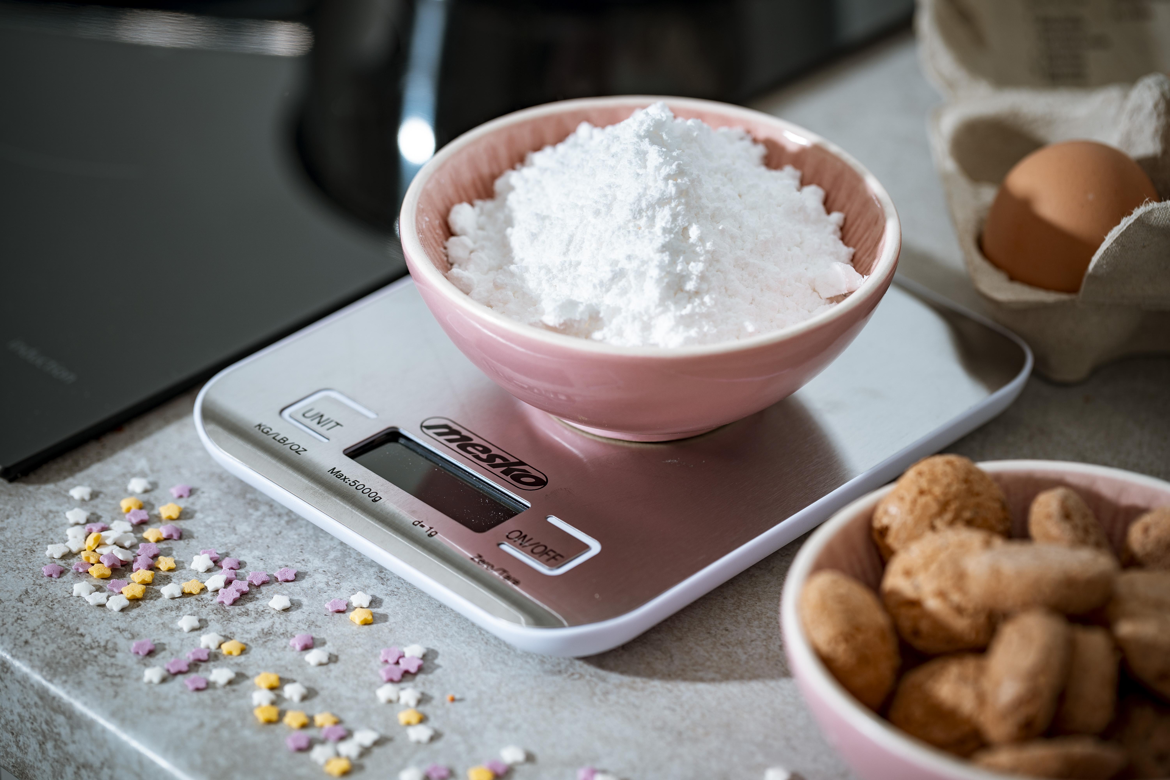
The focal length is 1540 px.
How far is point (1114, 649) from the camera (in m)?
0.335
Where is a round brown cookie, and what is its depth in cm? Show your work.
Position in the image: (1039, 578)
Opposite edges: (965, 577), (1113, 578)
Size in the image = √((1113 − 965)² + (578 − 577)²) = 148 px
True size ≈ 3.2 cm
Distance from the camera = focal length × true size ÷ size in the image = 1540 × 3.2 ÷ 148 = 33.3 cm
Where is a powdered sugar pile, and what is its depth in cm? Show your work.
Position in the image: (651, 236)
Opposite edges: (454, 233), (851, 250)
Size in the image = √((851 − 454)² + (250 − 233)²) = 397 px
True size ≈ 10.7 cm
Distance from the camera = focal length × true size ÷ size in the image = 1540 × 10.7 ÷ 397 = 41.5 cm
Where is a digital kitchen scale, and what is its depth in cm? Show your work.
Position in the image: (574, 489)
Opposite edges: (223, 465), (1019, 389)
Size in the image = √((1019 − 223)² + (465 − 389)²) = 800 px
True size ≈ 22.9 cm
Distance from the camera = focal length × true size ÷ size in the image = 1540 × 22.9 ÷ 800 = 44.1 cm
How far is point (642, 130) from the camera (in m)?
0.413
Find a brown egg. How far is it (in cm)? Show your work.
Position in the image: (1060, 211)
Opposite edges: (997, 264), (1128, 157)
Size in the image = √((1128 − 997)² + (264 − 157)²) = 169 px
True size ≈ 5.2 cm
Distance from the camera = focal length × true size ÷ size in the image = 1540 × 5.2 ÷ 169 = 47.4 cm
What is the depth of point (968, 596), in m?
0.337
